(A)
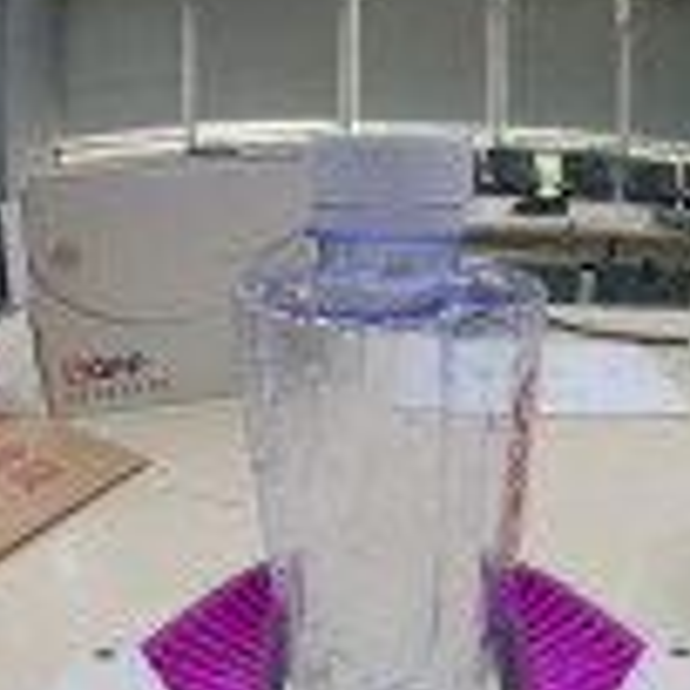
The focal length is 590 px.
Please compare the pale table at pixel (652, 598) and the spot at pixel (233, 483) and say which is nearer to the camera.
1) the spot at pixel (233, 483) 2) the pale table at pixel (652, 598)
2) the pale table at pixel (652, 598)
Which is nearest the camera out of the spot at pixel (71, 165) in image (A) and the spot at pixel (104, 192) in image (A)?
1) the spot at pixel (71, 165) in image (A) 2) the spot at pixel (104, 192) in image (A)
2) the spot at pixel (104, 192) in image (A)
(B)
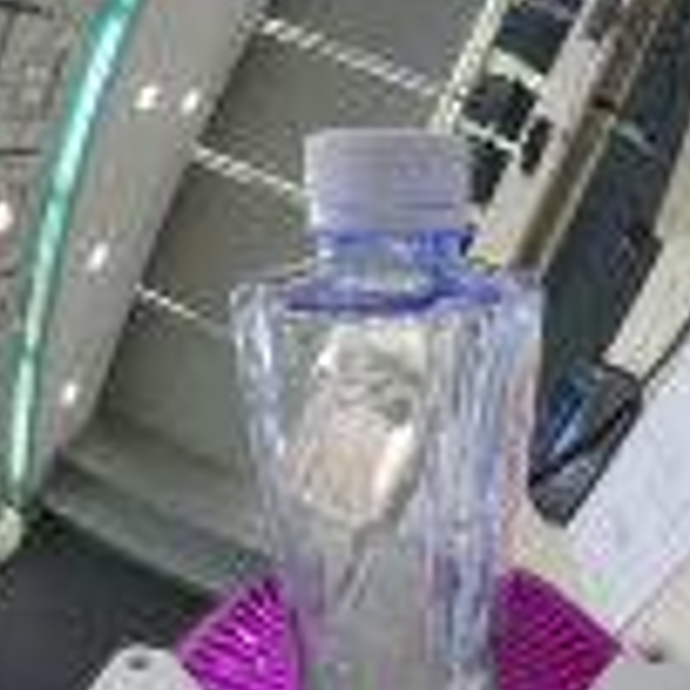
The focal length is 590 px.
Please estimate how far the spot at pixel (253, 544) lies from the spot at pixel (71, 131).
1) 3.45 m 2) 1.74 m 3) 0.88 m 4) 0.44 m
1) 3.45 m
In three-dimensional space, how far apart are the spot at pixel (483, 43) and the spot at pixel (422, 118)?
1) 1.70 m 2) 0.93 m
2) 0.93 m
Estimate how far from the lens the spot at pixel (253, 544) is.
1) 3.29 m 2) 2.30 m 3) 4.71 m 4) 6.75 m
3) 4.71 m
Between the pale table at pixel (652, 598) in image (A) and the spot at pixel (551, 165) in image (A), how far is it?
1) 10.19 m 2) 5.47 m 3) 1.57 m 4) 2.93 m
2) 5.47 m
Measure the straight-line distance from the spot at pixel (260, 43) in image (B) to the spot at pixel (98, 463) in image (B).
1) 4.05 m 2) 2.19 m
1) 4.05 m
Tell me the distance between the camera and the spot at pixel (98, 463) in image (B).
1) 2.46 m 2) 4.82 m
2) 4.82 m
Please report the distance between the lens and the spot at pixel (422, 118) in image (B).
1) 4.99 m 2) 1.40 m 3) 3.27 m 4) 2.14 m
1) 4.99 m
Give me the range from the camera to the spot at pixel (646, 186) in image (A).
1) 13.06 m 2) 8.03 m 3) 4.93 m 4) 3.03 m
3) 4.93 m
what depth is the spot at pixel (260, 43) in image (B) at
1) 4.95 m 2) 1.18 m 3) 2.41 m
1) 4.95 m
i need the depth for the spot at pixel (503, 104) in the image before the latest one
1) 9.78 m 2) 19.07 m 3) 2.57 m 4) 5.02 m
4) 5.02 m
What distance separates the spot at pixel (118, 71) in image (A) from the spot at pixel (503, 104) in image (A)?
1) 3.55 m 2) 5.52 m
1) 3.55 m
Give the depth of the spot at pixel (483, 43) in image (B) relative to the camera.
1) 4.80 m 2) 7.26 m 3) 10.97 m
1) 4.80 m
